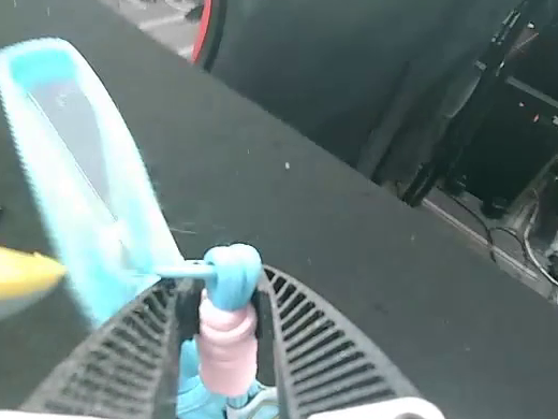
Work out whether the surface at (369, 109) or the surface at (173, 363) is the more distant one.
Probably the surface at (369, 109).
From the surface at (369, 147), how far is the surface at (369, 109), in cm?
About 8.5 centimetres, straight-line.
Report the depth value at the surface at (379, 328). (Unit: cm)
About 37.0 centimetres.
